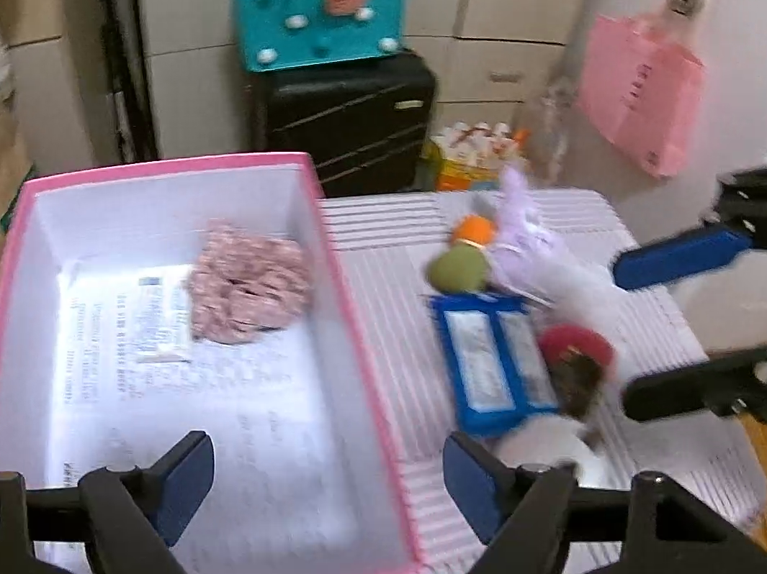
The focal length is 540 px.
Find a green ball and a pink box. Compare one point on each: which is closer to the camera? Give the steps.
Green ball: at (459, 270), depth ≈ 40.9 cm
Pink box: at (307, 503), depth ≈ 31.7 cm
Depths: 31.7 < 40.9
Answer: pink box
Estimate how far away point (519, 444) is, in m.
0.313
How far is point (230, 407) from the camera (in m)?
0.353
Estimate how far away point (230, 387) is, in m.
0.362
